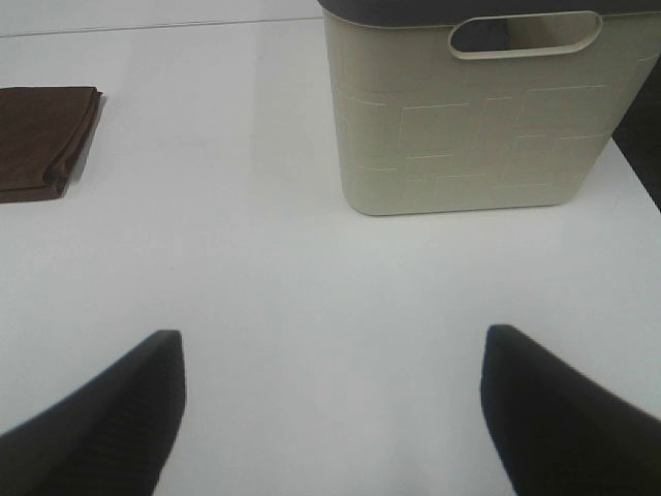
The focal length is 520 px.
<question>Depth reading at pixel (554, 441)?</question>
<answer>Roughly 8.9 centimeters from the viewpoint.</answer>
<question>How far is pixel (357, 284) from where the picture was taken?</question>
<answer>It's about 41.9 centimeters away.</answer>
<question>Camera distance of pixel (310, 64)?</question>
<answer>That's 62.7 centimeters.</answer>
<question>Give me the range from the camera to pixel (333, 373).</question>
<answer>Pixel (333, 373) sits about 37.1 centimeters away.</answer>
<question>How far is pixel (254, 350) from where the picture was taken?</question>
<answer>About 38.4 centimeters.</answer>
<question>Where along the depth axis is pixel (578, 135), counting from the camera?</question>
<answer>38.5 centimeters.</answer>
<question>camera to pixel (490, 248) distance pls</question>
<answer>I'd say 43.8 centimeters.</answer>
